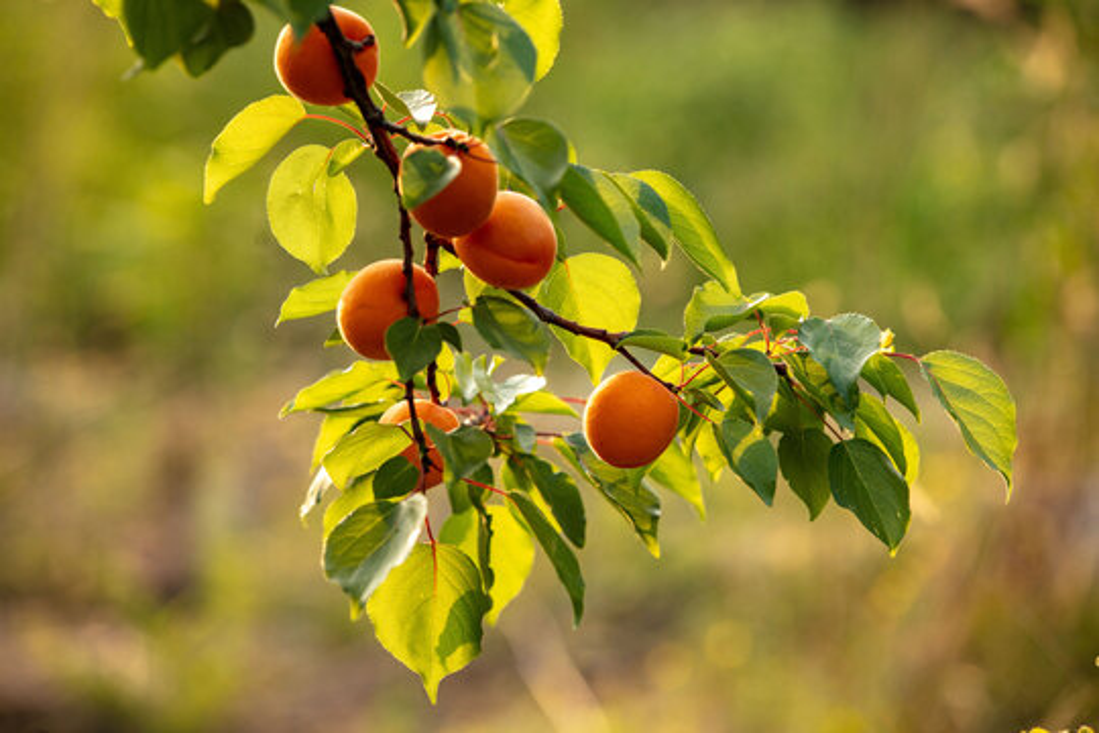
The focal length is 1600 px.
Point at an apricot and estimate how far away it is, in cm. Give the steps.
Pixel: (460, 190)
Opposite edges: (446, 235), (475, 137)
Span in the image = sqrt((475 - 446)^2 + (235 - 137)^2) = 102 px
Real span: about 4.2 cm
Depth = focal length * real span / span in the image = 1600 * 4.2 / 102 = 65.9 cm
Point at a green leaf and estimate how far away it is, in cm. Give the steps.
Pixel: (430, 613)
Opposite edges: (432, 703), (438, 544)
Span in the image = sqrt((438 - 432)^2 + (703 - 544)^2) = 159 px
Real span: about 7.5 cm
Depth = focal length * real span / span in the image = 1600 * 7.5 / 159 = 75.5 cm
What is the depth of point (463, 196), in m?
0.664
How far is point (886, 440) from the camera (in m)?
0.760
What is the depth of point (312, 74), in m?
0.696
